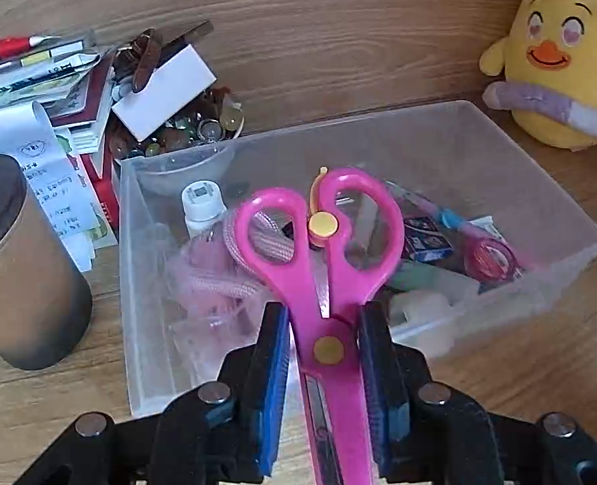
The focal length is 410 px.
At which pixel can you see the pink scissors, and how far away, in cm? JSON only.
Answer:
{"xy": [326, 307], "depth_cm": 12.9}

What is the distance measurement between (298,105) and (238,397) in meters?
0.34

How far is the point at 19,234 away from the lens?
17.3 centimetres

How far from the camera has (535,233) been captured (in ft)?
0.81

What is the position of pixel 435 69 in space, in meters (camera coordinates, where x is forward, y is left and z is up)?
(0.400, -0.149, 0.188)

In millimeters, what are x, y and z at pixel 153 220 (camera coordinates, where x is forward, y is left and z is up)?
(279, 104, 15)

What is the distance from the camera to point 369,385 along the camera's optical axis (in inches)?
3.47

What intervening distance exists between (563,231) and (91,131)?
12.07 inches

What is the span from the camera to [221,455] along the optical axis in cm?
7.2

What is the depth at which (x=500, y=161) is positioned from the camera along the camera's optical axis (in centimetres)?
26.3

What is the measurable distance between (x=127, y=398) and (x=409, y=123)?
265 mm

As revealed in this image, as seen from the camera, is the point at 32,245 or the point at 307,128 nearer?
the point at 32,245

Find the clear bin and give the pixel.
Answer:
(559, 208)

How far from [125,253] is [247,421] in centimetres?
13.8

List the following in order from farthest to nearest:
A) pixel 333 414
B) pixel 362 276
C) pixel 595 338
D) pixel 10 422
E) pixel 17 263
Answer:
1. pixel 595 338
2. pixel 10 422
3. pixel 17 263
4. pixel 362 276
5. pixel 333 414

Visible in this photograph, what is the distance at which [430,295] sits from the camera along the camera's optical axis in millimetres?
213

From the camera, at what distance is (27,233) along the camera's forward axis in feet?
0.59

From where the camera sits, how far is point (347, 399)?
11.1 centimetres

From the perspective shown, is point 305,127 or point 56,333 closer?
point 56,333
